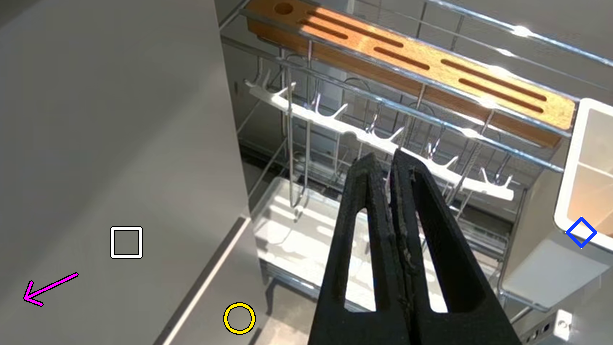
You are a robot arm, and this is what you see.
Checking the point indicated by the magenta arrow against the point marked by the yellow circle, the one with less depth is the point indicated by the magenta arrow.
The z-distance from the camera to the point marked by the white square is 341 mm.
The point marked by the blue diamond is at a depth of 360 mm.
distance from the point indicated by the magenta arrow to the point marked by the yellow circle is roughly 439 mm
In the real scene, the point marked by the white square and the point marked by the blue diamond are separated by 348 mm, point to point.
